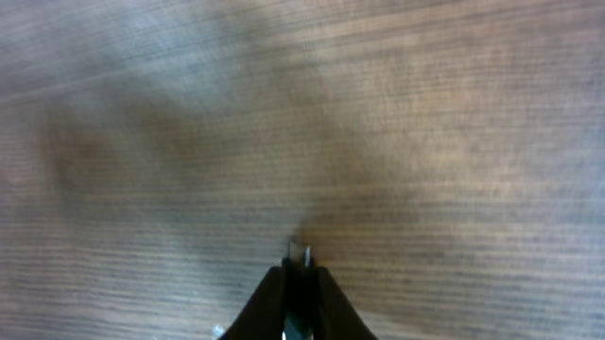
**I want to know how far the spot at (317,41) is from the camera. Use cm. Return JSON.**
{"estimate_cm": 9.4}

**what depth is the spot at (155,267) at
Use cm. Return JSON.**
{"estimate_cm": 11.6}

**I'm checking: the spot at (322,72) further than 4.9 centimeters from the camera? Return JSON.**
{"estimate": true}

